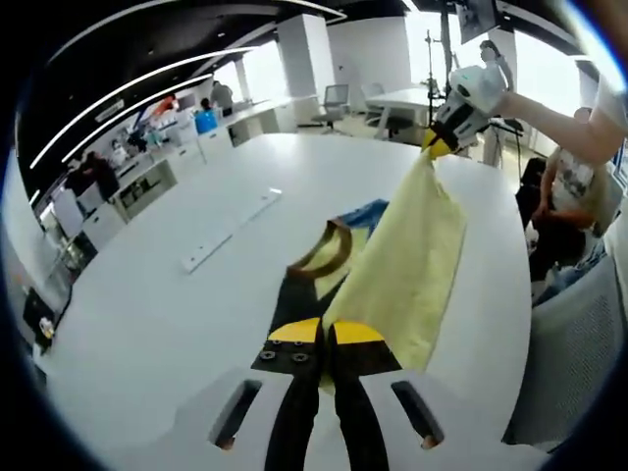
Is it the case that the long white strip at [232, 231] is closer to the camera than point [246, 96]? Yep
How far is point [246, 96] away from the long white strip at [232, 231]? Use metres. 6.131 m
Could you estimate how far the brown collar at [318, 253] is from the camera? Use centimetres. 33.4 cm
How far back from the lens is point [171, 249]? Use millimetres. 405 mm
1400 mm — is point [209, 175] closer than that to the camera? Yep
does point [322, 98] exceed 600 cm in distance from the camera Nope
